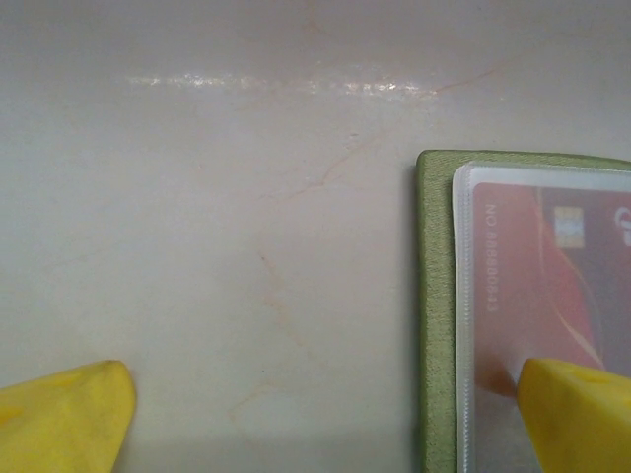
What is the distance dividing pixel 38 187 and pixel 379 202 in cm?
8.9

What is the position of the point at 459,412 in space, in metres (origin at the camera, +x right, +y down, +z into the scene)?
(0.037, 0.045, 0.098)

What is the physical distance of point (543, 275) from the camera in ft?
0.334

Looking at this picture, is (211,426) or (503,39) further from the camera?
(503,39)

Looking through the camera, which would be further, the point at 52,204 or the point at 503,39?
the point at 503,39

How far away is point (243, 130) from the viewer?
0.346ft

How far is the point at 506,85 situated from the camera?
0.117 m

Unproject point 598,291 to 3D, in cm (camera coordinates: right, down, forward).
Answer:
(7.6, 1.5, 10.3)

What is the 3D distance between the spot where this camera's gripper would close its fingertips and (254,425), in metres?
0.022

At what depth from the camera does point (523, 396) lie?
0.297ft

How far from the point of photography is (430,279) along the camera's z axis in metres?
0.104

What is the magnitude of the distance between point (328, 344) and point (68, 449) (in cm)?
6.0

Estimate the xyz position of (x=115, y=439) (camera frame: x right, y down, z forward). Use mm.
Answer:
(-46, 47, 89)

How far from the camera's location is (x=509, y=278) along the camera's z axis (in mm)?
101

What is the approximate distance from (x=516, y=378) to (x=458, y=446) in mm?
23

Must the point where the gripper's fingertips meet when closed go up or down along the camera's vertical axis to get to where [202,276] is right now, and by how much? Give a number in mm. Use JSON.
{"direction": "up", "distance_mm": 24}

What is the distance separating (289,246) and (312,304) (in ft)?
0.053

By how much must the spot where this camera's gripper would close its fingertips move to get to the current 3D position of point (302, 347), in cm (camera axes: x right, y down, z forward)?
(-0.5, -0.6, 0.8)

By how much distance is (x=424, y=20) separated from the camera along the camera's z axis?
0.379 feet

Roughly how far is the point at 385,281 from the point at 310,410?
0.128 feet

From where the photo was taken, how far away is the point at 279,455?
9.8 centimetres

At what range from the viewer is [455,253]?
10.2 cm

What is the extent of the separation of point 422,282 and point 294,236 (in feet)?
0.120

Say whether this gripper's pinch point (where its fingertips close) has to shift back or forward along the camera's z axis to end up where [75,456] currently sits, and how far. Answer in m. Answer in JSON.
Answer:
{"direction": "back", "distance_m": 0.018}
